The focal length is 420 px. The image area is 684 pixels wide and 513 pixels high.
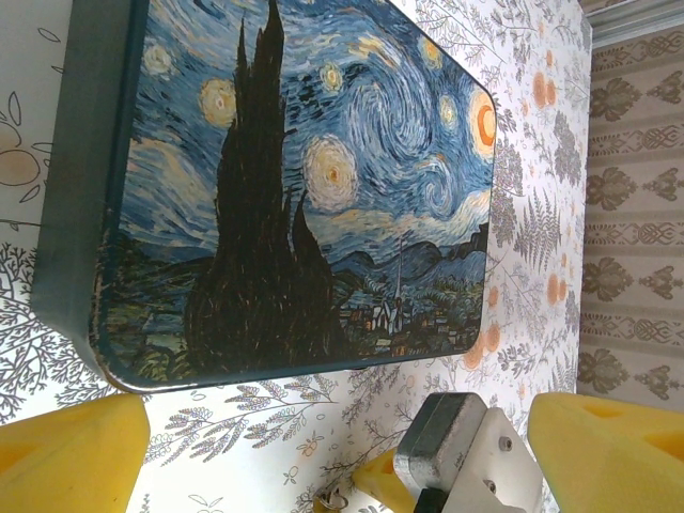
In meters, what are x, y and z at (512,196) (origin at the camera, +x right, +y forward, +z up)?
(0.168, 0.419, 0.062)

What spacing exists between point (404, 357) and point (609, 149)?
660mm

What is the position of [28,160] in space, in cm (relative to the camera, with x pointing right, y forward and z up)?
(-10.2, 13.3, 3.1)

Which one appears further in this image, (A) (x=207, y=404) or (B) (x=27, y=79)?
(A) (x=207, y=404)

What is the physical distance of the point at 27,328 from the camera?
0.438 ft

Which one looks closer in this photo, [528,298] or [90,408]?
[90,408]

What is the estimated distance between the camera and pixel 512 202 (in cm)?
41.9

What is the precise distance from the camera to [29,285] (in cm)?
13.4

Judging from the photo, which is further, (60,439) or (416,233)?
(416,233)

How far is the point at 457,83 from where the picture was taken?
18.1 centimetres

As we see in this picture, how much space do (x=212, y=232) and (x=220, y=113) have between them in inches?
1.13

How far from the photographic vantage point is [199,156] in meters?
0.096

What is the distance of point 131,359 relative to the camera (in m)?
0.087

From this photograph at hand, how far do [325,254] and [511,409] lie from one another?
0.389 meters

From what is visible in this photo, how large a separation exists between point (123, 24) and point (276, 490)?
0.681ft

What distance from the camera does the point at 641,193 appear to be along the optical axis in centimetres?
61.5

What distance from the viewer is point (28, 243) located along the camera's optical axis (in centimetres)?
13.3
